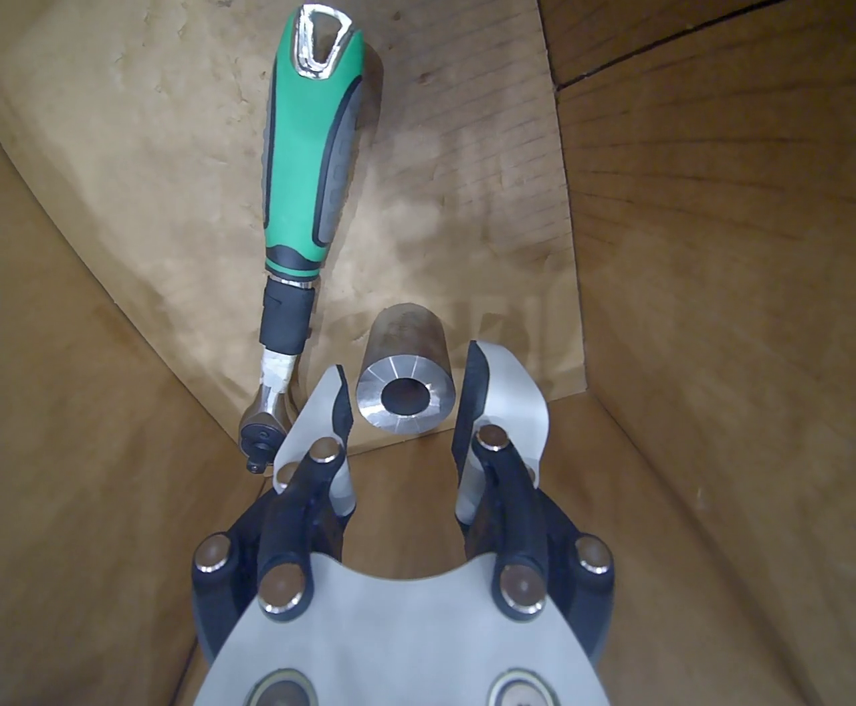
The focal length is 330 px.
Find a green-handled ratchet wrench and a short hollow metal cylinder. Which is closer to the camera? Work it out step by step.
Green-handled ratchet wrench: at (305, 167), depth ≈ 10.8 cm
Short hollow metal cylinder: at (404, 393), depth ≈ 13.0 cm
Comparison: 10.8 < 13.0
Closer to the camera: green-handled ratchet wrench
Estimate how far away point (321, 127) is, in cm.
10.2
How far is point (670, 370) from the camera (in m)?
0.099
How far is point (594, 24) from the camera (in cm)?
7.6
